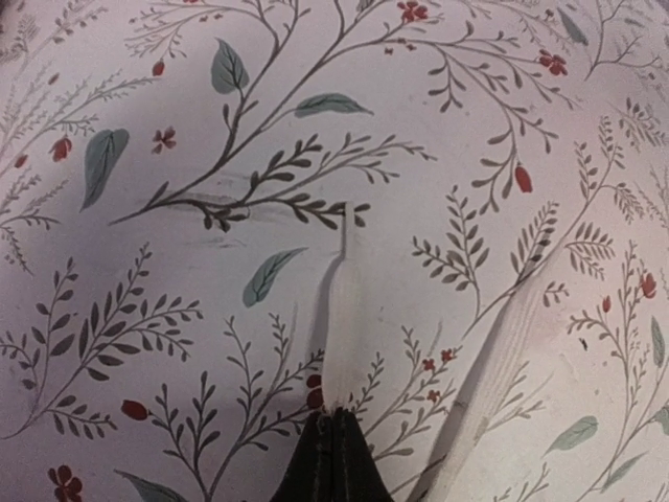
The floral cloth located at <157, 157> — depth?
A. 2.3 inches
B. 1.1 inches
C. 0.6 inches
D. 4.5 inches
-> D
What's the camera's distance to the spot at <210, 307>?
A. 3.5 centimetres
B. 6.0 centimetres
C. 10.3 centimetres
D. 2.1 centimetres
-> C
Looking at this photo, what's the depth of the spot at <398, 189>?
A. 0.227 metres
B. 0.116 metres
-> B
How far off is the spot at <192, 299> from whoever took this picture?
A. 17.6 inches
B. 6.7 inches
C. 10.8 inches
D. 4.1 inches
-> D
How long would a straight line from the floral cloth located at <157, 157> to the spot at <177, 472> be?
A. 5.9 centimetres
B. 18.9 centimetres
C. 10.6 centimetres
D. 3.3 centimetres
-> C
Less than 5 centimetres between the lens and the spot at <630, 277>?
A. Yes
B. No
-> B
